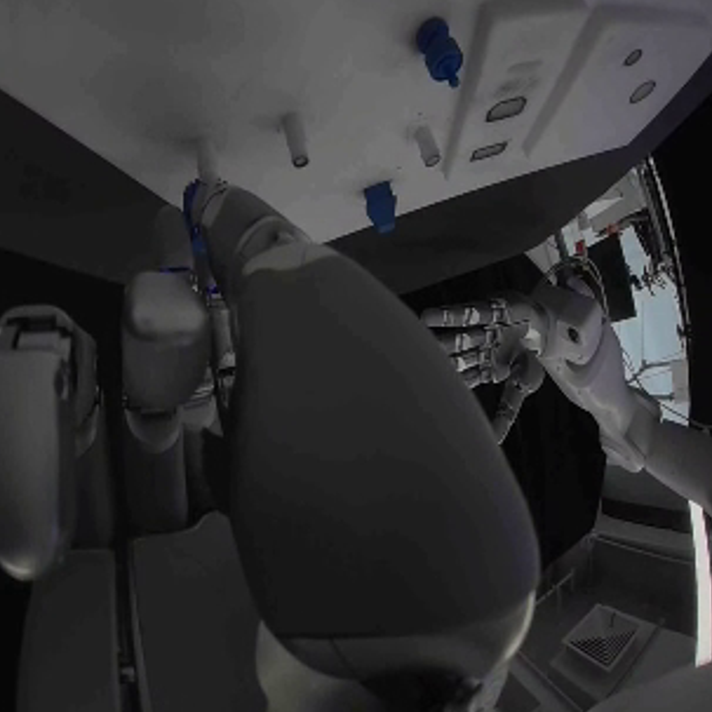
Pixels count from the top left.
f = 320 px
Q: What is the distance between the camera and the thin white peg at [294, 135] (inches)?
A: Around 4.7 in
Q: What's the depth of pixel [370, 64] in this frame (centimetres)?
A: Around 10.5 cm
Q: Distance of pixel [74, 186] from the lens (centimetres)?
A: Around 9.7 cm
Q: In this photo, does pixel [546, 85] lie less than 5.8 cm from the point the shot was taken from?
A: No
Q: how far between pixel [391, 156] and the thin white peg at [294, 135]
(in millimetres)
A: Around 75 mm
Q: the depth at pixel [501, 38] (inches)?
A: Around 3.8 in
